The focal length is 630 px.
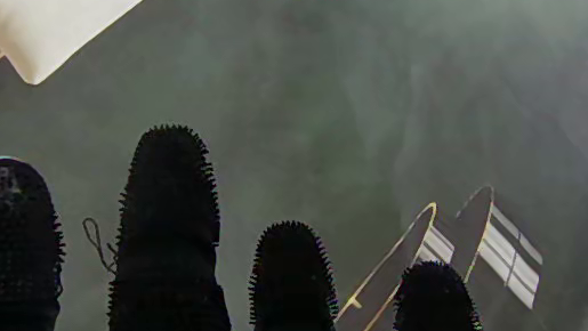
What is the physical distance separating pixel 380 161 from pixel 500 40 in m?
0.34

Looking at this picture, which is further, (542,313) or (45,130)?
(542,313)

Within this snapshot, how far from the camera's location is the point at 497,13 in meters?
1.02

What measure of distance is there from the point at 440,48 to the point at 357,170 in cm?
25.7

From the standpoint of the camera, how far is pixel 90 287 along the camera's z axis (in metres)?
0.62

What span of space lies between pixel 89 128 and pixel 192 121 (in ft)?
0.39

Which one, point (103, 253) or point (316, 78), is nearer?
point (103, 253)

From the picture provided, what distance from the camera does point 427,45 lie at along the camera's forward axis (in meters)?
0.93

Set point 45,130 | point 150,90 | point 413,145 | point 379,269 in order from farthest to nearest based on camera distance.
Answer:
point 413,145 → point 379,269 → point 150,90 → point 45,130

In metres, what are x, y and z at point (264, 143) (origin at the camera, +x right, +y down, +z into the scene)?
(-0.036, -0.028, 0.772)

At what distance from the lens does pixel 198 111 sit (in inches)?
28.79

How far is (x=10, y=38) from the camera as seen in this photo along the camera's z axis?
0.61 metres

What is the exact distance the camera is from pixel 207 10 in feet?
2.47

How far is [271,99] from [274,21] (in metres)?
0.11

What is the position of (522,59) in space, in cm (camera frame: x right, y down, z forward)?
(38.7, -17.9, 104.0)

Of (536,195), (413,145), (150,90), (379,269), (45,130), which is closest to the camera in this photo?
(45,130)

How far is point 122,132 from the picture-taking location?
673 millimetres

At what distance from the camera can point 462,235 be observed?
0.90 metres

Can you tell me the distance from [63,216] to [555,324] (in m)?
0.72

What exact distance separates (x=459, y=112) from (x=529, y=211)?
0.19 meters

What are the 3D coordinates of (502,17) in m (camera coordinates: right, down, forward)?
(0.351, -0.248, 1.028)

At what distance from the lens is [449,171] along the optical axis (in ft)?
2.97
